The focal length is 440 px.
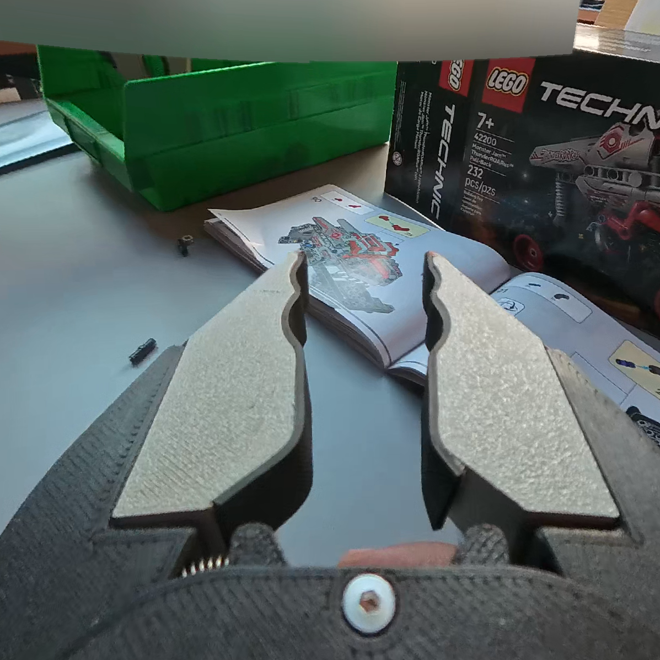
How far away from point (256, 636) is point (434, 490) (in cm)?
3.7

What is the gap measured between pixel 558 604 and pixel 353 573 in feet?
0.08

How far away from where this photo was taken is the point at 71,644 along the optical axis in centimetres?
5.5

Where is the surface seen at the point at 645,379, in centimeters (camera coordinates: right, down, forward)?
(17.1, 2.6, 22.8)

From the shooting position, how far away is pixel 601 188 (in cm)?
23.6

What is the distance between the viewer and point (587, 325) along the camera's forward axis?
0.25m

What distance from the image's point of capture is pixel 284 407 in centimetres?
8.2

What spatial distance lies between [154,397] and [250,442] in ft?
0.07

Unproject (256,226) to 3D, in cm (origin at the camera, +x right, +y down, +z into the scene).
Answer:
(-5.4, -8.0, 33.9)

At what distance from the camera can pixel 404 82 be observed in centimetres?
32.6

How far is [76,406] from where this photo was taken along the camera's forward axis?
0.23m

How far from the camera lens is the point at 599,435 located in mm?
73

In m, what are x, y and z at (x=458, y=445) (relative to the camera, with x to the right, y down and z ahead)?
(0.021, 0.019, 0.072)

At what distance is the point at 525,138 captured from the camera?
25.7cm

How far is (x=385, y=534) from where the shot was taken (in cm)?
18.1
